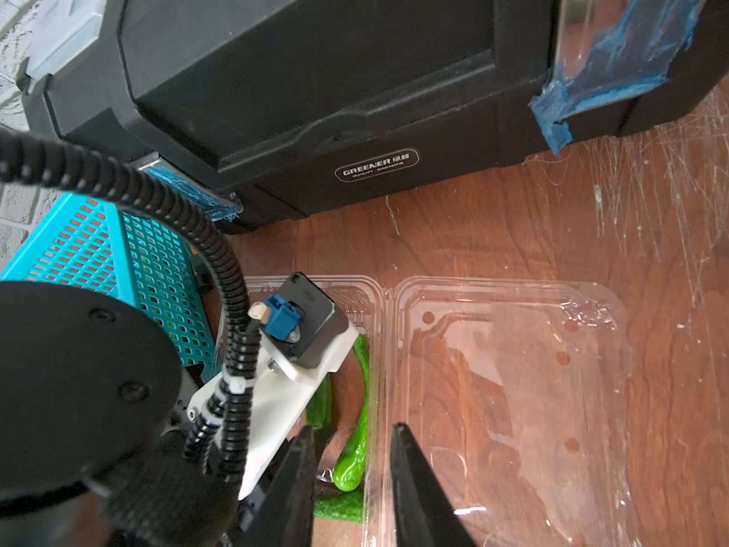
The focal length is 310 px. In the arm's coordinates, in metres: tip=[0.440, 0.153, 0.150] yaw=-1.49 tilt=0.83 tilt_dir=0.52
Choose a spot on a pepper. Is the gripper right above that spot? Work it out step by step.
Pepper: at (353, 461)
Spot straight below the gripper: (445, 401)
Offset right in the picture ≈ -0.065 m
Offset up in the picture ≈ -0.041 m
Picture right, in the arm's axes = (cos(yaw), sin(yaw)) = (cos(-1.49), sin(-1.49)) = (0.081, -0.997)
Picture up, in the arm's axes = (-sin(yaw), cos(yaw)) = (0.997, 0.081)
Move = offset right * picture right + offset up * picture up = -0.065 * (0.081, -0.997) + (-0.041) * (0.997, 0.081) = (-0.046, 0.061) m
Target = tip + move = (0.440, 0.153) + (-0.046, 0.061) = (0.394, 0.214) m
Distance to move = sqrt((-0.046)^2 + 0.061^2) = 0.076 m
Lined up (within 0.02 m)? 0.076 >= 0.02, so no
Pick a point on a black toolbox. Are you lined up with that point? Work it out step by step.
Black toolbox: at (312, 94)
Spot straight below the gripper: (445, 401)
Offset right in the picture ≈ -0.033 m
Offset up in the picture ≈ 0.143 m
Picture right, in the arm's axes = (cos(yaw), sin(yaw)) = (cos(-1.49), sin(-1.49)) = (0.081, -0.997)
Picture up, in the arm's axes = (-sin(yaw), cos(yaw)) = (0.997, 0.081)
Move = offset right * picture right + offset up * picture up = -0.033 * (0.081, -0.997) + 0.143 * (0.997, 0.081) = (0.140, 0.044) m
Target = tip + move = (0.440, 0.153) + (0.140, 0.044) = (0.580, 0.197) m
Distance to move = sqrt(0.140^2 + 0.044^2) = 0.147 m
Lined up (within 0.02 m)? 0.147 >= 0.02, so no
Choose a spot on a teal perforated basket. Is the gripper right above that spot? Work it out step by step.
Teal perforated basket: at (90, 246)
Spot straight below the gripper: (445, 401)
Offset right in the picture ≈ -0.359 m
Offset up in the picture ≈ 0.132 m
Picture right, in the arm's axes = (cos(yaw), sin(yaw)) = (cos(-1.49), sin(-1.49)) = (0.081, -0.997)
Picture up, in the arm's axes = (-sin(yaw), cos(yaw)) = (0.997, 0.081)
Move = offset right * picture right + offset up * picture up = -0.359 * (0.081, -0.997) + 0.132 * (0.997, 0.081) = (0.103, 0.369) m
Target = tip + move = (0.440, 0.153) + (0.103, 0.369) = (0.543, 0.522) m
Distance to move = sqrt(0.103^2 + 0.369^2) = 0.383 m
Lined up (within 0.02 m)? 0.383 >= 0.02, so no
